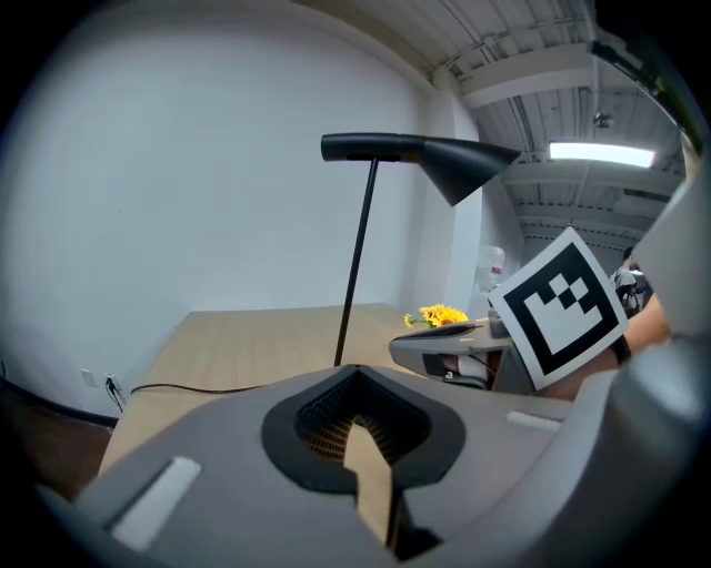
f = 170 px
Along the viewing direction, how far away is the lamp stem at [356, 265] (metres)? Somewhere near 0.25 metres.
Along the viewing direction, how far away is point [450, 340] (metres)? Somewhere near 0.12 metres.
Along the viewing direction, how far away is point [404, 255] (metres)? Somewhere near 1.06 metres.
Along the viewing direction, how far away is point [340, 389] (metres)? Somewhere near 0.09 metres.
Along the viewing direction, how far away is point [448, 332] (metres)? Somewhere near 0.15 metres.
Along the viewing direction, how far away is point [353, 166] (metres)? Somewhere near 0.75 metres.
